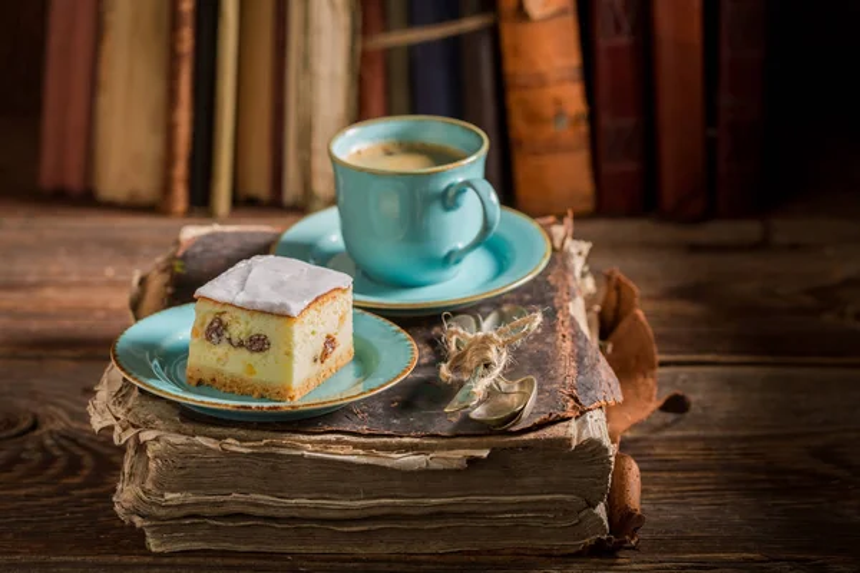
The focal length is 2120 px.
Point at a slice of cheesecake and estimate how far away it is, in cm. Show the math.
Location: (271, 328)
Edge pixels: (189, 353), (351, 304)
Size in the image = sqrt((351 - 189)^2 + (353 - 304)^2) = 169 px
Real size ≈ 8.3 cm
Depth = focal length * real size / size in the image = 2120 * 8.3 / 169 = 104.1 cm
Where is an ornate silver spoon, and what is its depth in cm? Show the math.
Location: (506, 403)
Edge pixels: (475, 420), (536, 384)
Size in the image = sqrt((536 - 475)^2 + (420 - 384)^2) = 71 px
Real size ≈ 3.4 cm
Depth = focal length * real size / size in the image = 2120 * 3.4 / 71 = 101.5 cm
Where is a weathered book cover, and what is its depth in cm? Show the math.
Location: (390, 447)
Edge pixels: (93, 426), (657, 404)
Size in the image = sqrt((657 - 93)^2 + (426 - 404)^2) = 564 px
Real size ≈ 27.7 cm
Depth = focal length * real size / size in the image = 2120 * 27.7 / 564 = 104.1 cm
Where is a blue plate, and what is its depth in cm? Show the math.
Location: (340, 390)
Edge pixels: (113, 361), (409, 370)
Size in the image = sqrt((409 - 113)^2 + (370 - 361)^2) = 296 px
Real size ≈ 14.6 cm
Depth = focal length * real size / size in the image = 2120 * 14.6 / 296 = 104.6 cm
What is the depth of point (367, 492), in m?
1.036
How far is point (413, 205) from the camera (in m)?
1.145
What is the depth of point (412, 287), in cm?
117.0
